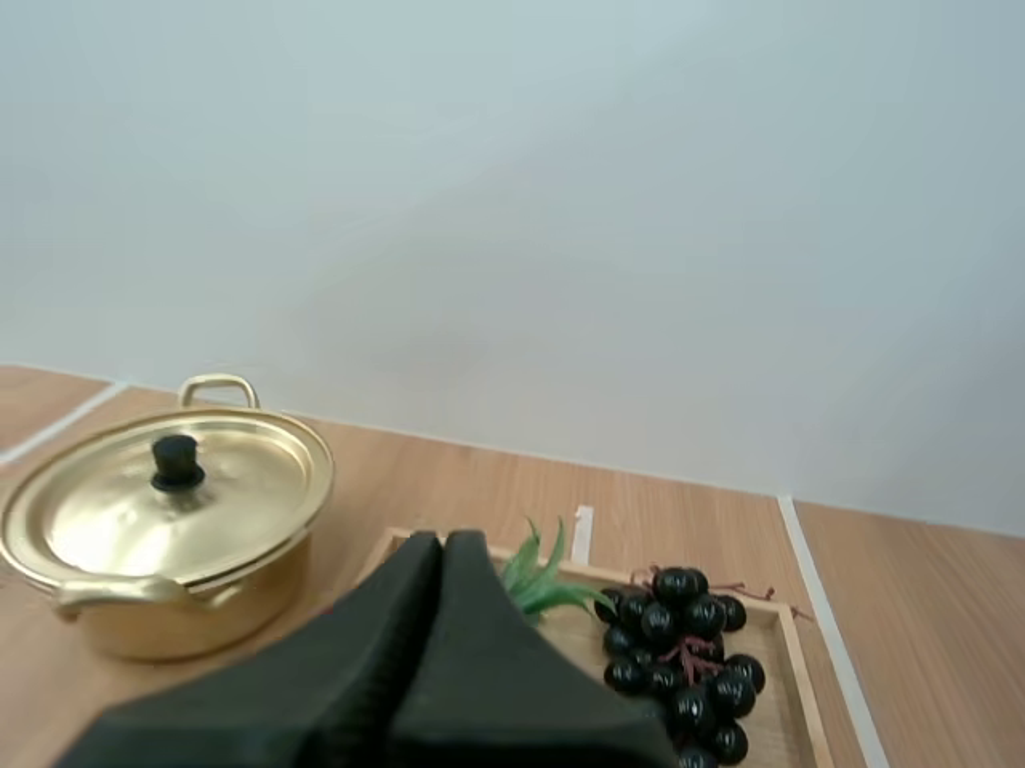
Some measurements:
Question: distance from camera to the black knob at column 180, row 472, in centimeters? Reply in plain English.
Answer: Relative to the camera, the black knob at column 180, row 472 sits at a depth of 34.4 centimeters.

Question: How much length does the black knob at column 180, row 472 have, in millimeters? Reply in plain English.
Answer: In the real world, the longest dimension of the black knob at column 180, row 472 is about 31 millimeters.

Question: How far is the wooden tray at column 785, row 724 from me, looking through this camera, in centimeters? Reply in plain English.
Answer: The wooden tray at column 785, row 724 sits 32.7 centimeters from the camera.

